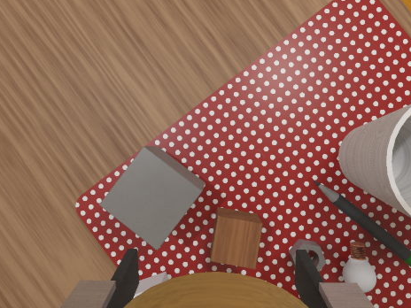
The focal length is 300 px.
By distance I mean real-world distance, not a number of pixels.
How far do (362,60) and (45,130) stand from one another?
304mm

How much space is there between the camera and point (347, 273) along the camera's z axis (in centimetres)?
25.6

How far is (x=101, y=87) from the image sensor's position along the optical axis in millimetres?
278

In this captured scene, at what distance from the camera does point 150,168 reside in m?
0.22

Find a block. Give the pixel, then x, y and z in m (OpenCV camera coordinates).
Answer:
(152, 195), at (-0.039, 0.030, 0.222)

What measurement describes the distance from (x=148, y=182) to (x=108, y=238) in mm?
94

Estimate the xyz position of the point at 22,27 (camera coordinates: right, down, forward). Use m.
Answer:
(-0.176, -0.121, 0.280)

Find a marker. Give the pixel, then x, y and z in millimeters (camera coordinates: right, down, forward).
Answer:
[371, 226], at (144, 63, 261)

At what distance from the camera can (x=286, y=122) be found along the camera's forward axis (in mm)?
273

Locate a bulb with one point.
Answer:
(359,268)

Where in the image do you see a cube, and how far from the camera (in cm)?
(236, 238), 24.0 cm

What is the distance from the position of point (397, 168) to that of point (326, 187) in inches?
2.60

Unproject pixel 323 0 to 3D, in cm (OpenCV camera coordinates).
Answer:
(11.1, -14.4, 27.0)

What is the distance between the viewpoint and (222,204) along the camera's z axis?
0.28m

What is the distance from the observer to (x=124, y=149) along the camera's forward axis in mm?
279

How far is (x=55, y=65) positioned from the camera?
279mm

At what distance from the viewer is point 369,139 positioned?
205mm

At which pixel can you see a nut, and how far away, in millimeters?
(308, 245), 261 millimeters
